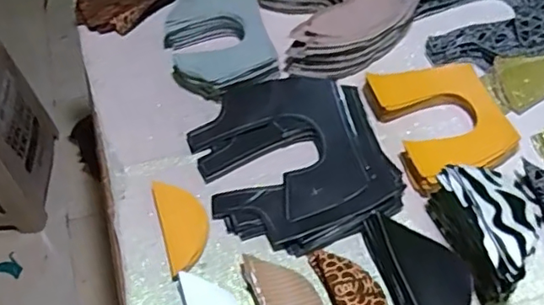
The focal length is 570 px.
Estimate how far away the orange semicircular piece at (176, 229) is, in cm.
59.0
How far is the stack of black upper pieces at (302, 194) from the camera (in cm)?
61.7
